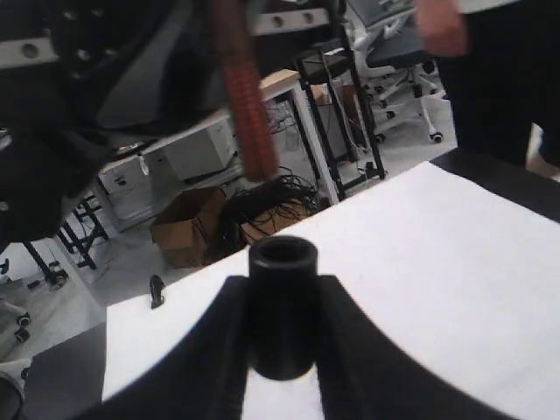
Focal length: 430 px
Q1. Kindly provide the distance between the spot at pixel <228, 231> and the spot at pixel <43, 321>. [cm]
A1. roughly 110.4 centimeters

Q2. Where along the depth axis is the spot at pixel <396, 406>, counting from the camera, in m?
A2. I'd estimate 0.062 meters.

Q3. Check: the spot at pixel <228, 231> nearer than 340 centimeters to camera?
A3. Yes

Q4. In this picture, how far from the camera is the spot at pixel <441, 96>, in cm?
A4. 281.2 centimeters, roughly.

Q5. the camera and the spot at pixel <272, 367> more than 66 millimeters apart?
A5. Yes

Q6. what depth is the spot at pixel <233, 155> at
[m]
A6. The camera is 3.427 meters from the spot at pixel <233, 155>.

